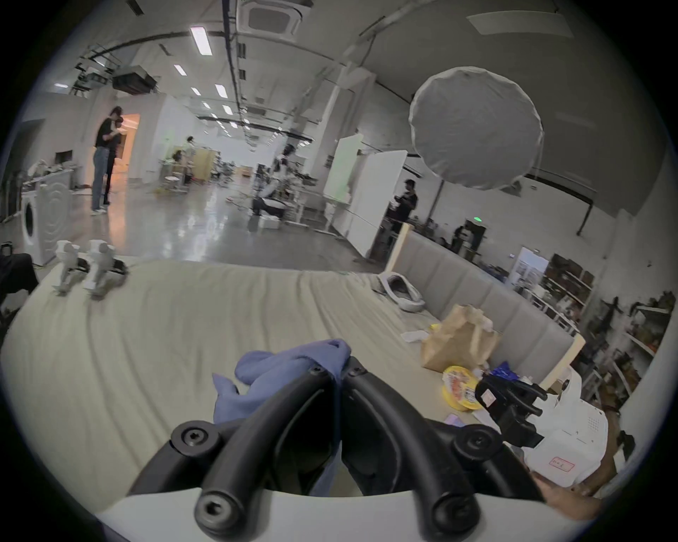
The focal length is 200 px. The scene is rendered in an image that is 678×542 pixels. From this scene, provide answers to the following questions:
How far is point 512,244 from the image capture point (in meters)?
5.56

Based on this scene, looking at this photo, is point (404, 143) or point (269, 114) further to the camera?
point (404, 143)

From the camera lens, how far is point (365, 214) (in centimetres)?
327.6

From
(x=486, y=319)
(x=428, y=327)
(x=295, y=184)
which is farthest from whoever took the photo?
(x=295, y=184)

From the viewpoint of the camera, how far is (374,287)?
3.633 feet

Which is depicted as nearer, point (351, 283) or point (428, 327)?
point (428, 327)

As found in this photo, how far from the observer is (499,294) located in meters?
0.70

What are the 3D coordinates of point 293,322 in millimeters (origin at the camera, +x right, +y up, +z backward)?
(-157, -173, -662)

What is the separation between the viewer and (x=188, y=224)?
2401 millimetres

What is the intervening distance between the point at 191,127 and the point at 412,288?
7.84 m

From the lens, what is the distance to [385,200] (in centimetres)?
275.0

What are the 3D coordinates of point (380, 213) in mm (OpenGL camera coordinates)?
(610, 866, -2838)

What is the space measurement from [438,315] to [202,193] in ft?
18.93

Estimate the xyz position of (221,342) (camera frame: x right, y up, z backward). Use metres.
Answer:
(-0.326, -0.197, -0.476)

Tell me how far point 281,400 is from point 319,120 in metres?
7.64

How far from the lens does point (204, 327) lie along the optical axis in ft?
1.62

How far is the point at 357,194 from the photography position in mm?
3590

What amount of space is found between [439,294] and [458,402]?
2.039 feet

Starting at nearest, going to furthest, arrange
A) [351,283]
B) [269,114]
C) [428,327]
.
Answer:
[428,327]
[351,283]
[269,114]

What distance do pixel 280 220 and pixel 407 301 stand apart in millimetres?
3314

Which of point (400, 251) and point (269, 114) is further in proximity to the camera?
point (269, 114)

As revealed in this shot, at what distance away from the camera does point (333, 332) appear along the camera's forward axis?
0.68 metres

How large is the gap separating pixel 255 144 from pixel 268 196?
3.52 m
